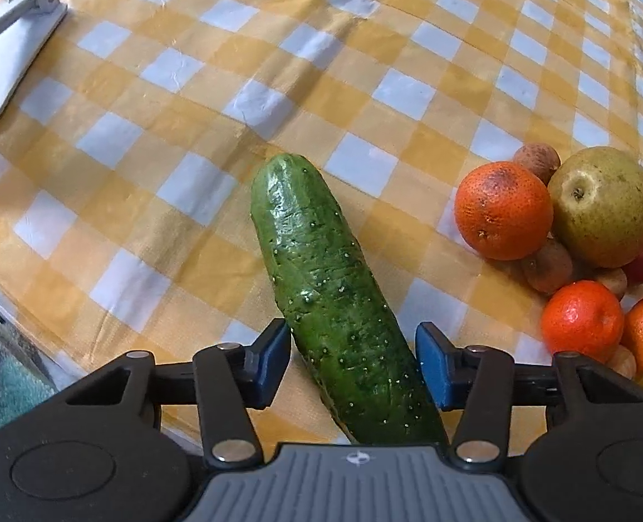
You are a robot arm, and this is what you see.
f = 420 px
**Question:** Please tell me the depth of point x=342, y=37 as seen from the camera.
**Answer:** Around 22.6 cm

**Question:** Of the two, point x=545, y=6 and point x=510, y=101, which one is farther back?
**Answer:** Point x=545, y=6

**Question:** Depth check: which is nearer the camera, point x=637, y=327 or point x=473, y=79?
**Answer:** Point x=637, y=327

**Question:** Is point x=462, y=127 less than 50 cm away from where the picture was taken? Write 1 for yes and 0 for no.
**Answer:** 1

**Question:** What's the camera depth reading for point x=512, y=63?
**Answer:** Around 24.0 cm

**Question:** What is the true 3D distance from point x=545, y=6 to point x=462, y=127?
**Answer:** Around 19.2 cm

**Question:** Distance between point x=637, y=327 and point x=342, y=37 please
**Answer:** Around 23.8 cm

